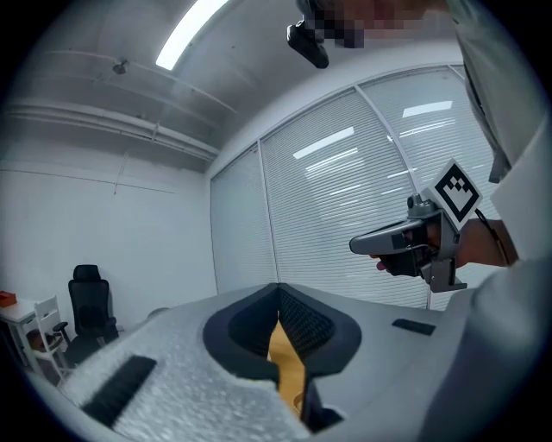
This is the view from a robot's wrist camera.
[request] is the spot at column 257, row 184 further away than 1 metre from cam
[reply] Yes.
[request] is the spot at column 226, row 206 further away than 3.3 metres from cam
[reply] No.
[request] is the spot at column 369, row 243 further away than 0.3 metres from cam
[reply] No.
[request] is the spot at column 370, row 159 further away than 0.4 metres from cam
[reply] Yes.
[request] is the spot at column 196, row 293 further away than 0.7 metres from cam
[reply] Yes.
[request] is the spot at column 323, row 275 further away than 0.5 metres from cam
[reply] Yes.
